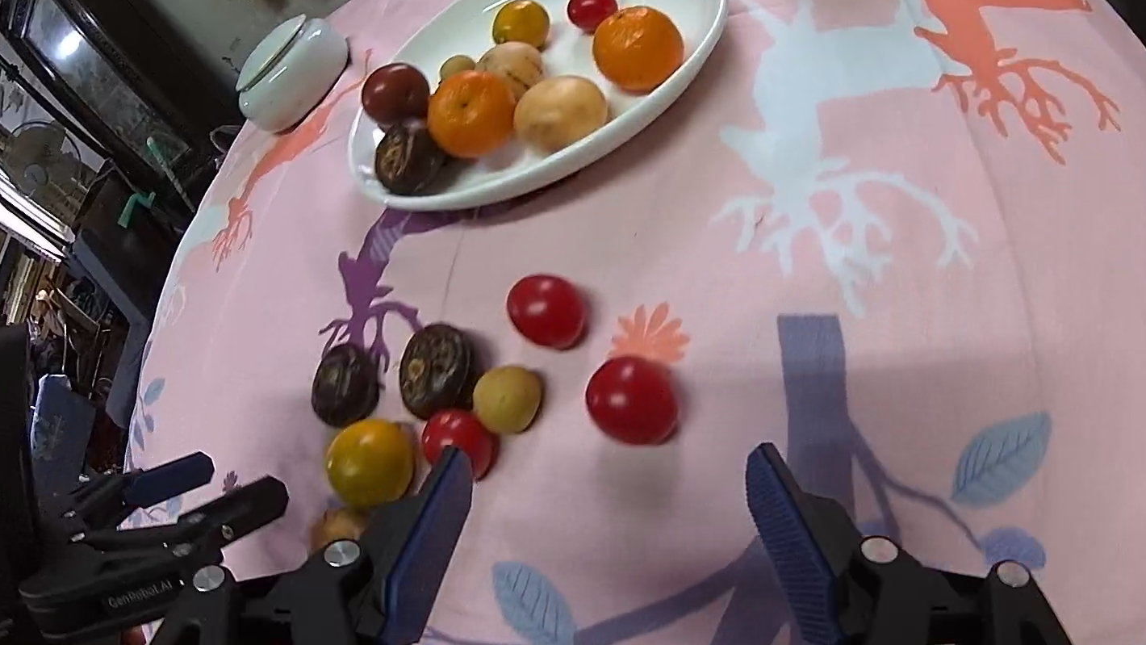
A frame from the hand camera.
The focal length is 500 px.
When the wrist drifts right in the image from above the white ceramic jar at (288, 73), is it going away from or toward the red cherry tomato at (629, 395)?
Toward.
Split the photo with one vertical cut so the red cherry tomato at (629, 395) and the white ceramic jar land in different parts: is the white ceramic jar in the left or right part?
Left.
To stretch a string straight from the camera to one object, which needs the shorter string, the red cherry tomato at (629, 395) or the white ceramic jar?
The red cherry tomato.
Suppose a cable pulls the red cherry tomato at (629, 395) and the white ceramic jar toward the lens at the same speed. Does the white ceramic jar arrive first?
No.
